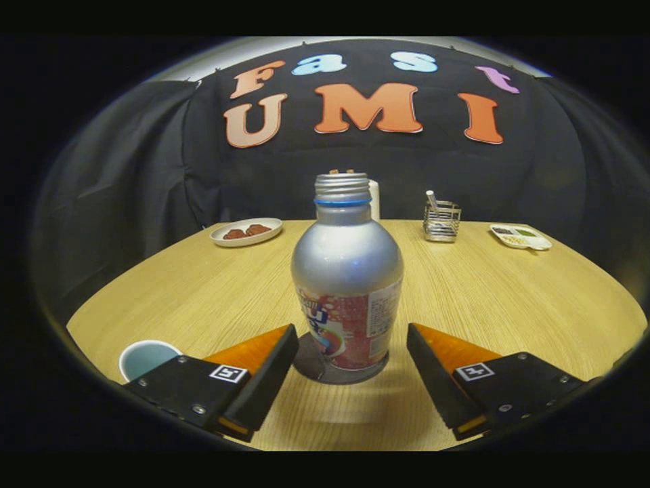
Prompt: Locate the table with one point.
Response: column 516, row 305

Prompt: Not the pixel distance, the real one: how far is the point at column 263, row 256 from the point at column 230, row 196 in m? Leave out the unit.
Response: 0.611

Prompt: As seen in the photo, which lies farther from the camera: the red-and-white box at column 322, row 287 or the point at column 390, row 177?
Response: Not found.

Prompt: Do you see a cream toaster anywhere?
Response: No.

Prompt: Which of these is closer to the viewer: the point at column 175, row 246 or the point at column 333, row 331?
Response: point at column 333, row 331

